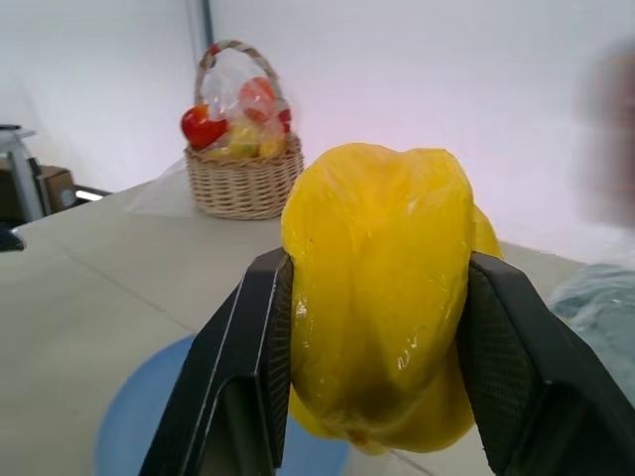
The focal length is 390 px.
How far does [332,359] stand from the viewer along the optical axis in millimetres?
75

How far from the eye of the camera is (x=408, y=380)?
0.237 feet

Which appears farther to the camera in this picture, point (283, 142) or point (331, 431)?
point (283, 142)

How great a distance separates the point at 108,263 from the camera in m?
0.542

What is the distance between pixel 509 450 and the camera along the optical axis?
64 mm

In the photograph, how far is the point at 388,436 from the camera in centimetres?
8.0

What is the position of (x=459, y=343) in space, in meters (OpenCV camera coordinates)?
(0.031, 0.022, 0.081)

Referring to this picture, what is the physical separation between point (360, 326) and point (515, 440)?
31mm

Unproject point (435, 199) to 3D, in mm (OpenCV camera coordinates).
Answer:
(25, -8, 81)

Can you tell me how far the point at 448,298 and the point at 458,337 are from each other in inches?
0.50

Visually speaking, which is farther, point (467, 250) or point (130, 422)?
point (130, 422)

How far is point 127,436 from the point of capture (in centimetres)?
29.6

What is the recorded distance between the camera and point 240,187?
2.023ft

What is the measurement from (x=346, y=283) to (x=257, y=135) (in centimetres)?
58.3

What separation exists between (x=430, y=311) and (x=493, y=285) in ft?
0.040

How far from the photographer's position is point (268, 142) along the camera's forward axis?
63.3 centimetres

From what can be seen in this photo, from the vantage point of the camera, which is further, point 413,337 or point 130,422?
point 130,422

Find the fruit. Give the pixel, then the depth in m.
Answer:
(382,292), 0.075 m
